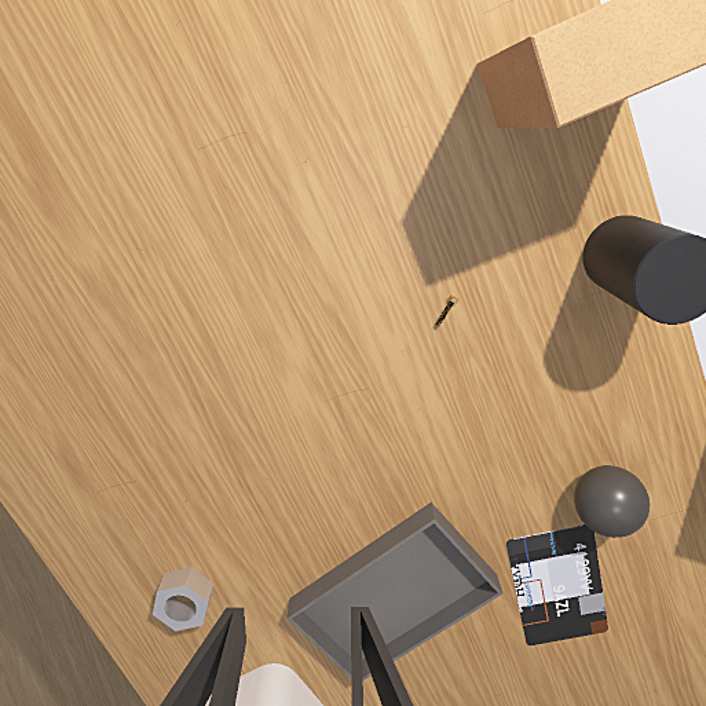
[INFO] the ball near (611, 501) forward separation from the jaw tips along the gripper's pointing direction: 0.195 meters
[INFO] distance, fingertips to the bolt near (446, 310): 0.235 meters
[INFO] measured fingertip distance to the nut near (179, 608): 0.318 meters
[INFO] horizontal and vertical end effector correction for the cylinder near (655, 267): 0.142 meters to the right, then 0.035 meters up
